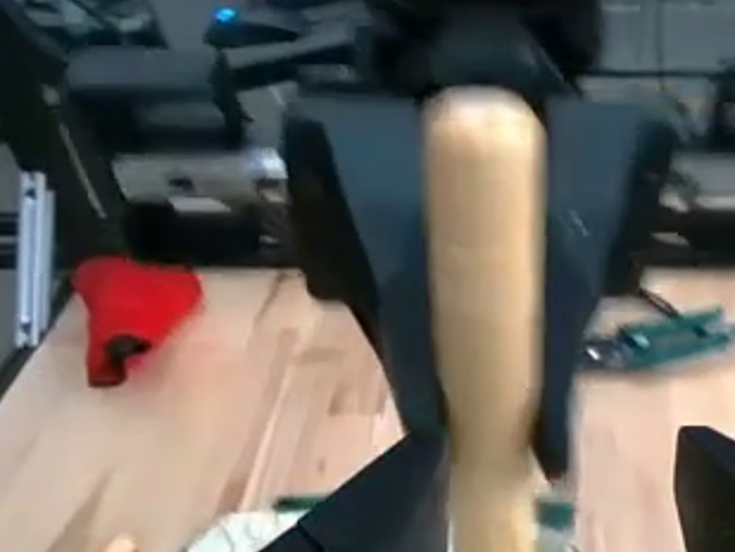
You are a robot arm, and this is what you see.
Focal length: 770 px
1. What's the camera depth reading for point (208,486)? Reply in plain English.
57.5 centimetres or so.
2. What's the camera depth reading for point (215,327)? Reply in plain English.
71.4 centimetres or so.
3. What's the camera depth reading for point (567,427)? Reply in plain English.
12.9 centimetres or so.
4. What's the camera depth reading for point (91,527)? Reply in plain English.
56.4 centimetres or so.
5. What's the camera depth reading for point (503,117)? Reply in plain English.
11.0 centimetres or so.
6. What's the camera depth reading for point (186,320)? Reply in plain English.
72.8 centimetres or so.
